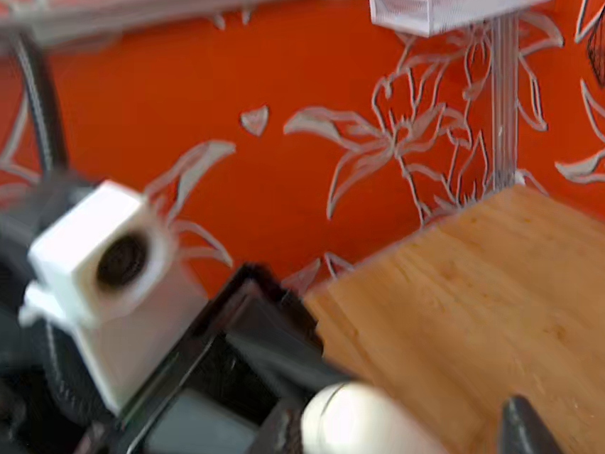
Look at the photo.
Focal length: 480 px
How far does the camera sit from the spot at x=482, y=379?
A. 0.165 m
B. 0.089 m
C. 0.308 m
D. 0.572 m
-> D
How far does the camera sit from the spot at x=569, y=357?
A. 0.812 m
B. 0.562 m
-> B
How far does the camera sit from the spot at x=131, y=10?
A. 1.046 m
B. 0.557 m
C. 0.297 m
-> B
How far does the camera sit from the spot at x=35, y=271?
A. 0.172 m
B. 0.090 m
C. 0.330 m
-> A
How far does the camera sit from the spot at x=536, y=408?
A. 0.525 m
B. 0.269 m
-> A
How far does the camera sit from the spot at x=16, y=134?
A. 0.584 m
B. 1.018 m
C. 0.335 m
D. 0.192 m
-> A
